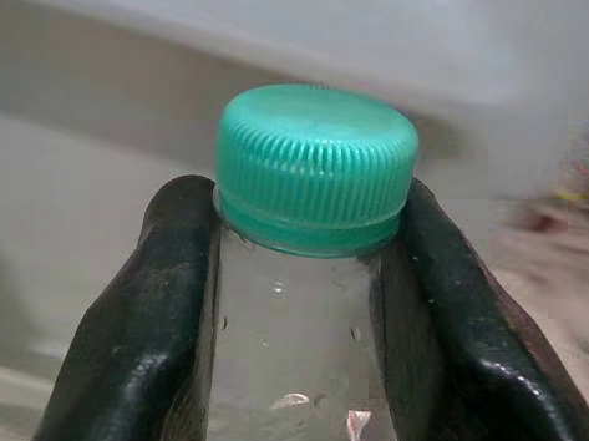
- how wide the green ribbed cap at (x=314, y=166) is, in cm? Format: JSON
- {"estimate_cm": 3.0}
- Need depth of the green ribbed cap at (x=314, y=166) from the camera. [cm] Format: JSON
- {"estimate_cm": 6.7}
